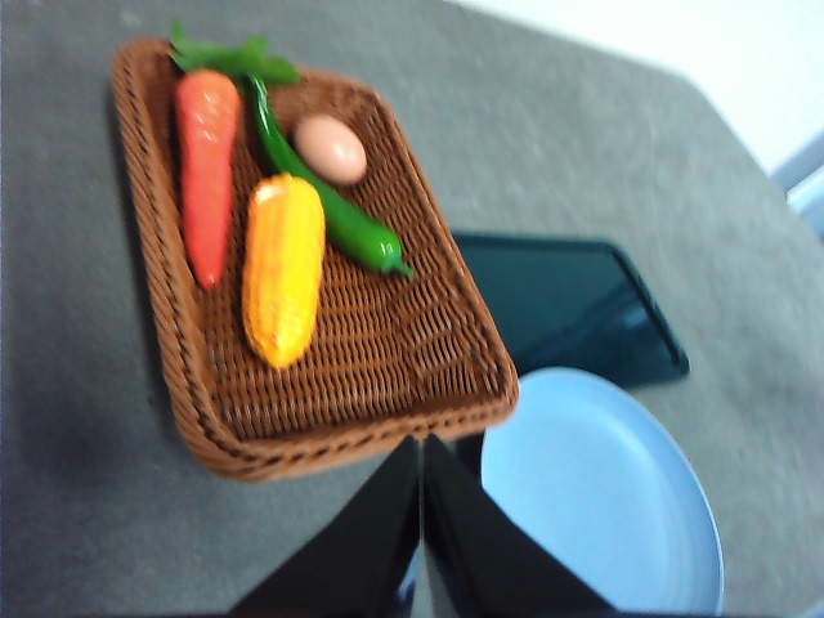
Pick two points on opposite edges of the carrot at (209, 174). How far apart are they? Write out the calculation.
Actual size ≈ 14.0 cm
Edge pixels: (209, 70), (209, 289)
Size in the image = 289 − 70 = 219 px
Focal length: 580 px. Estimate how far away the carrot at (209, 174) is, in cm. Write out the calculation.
Depth = focal length × actual size ÷ size in the image = 580 × 14.0 ÷ 219 = 37.1 cm
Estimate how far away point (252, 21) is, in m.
0.546
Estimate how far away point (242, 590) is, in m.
0.288
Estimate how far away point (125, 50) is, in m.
0.358
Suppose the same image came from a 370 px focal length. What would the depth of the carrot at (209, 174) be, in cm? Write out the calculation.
Depth = focal length × actual size ÷ size in the image = 370 × 14.0 ÷ 219 = 23.7 cm
